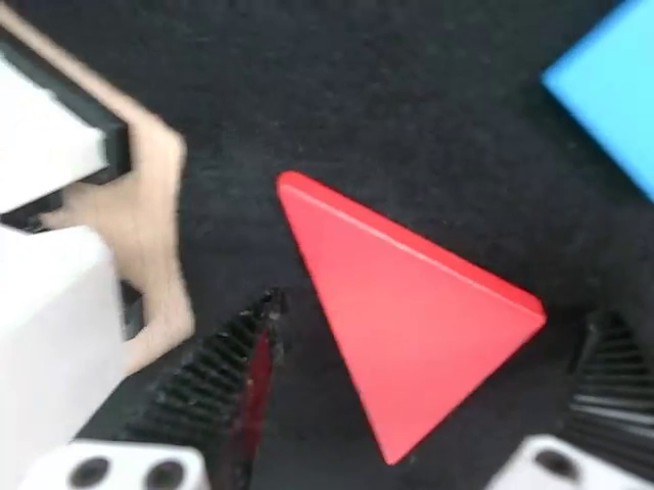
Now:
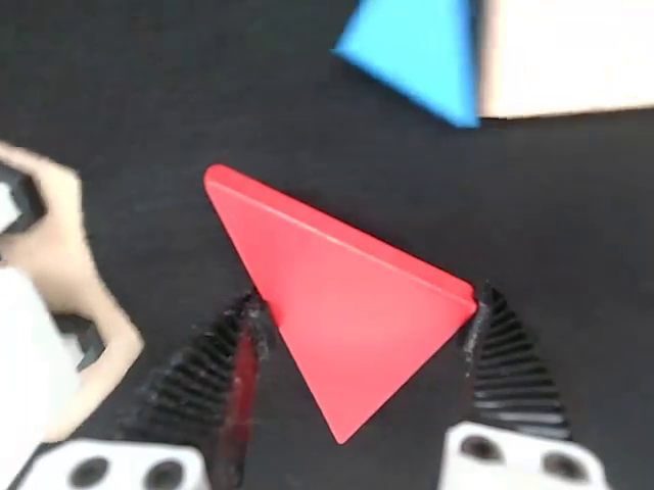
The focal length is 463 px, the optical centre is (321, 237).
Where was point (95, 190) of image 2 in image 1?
[198, 161]
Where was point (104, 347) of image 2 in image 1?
[145, 324]
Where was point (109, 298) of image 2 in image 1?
[174, 274]
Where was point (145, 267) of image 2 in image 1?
[225, 255]
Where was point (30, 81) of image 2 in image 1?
[163, 24]
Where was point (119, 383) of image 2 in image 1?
[153, 362]
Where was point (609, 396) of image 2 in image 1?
out of view
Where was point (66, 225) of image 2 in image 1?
[151, 188]
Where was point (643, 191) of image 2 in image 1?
out of view
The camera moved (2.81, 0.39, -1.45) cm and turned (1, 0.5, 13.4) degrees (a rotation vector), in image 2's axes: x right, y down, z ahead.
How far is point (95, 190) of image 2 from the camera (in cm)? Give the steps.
Same point in image 1: (198, 161)
Lens distortion: small
Corrected for the turn = (198, 161) rotated by (-1, -0.5, -13.4) degrees = (181, 200)
Parallax in x = 181 - 95 = 86 px
Pixels from centre = 181 - 321 = -140 px
Depth = (focal length * move right - pixels from centre * move ahead) / parallax = (463 * 2.81 - (-140) * (-1.45)) / 86 = (1301.03 - 203) / 86 = 1098.03 / 86 = 12.8 cm
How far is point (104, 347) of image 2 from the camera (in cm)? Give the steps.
Same point in image 1: (145, 324)
Lens distortion: small
Corrected for the turn = (145, 324) rotated by (-1, -0.5, -13.4) degrees = (166, 372)
Parallax in x = 166 - 104 = 62 px
Pixels from centre = 166 - 321 = -155 px
Depth = (focal length * move right - pixels from centre * move ahead) / parallax = (463 * 2.81 - (-155) * (-1.45)) / 62 = (1301.03 - 224.75) / 62 = 1076.28 / 62 = 17.4 cm
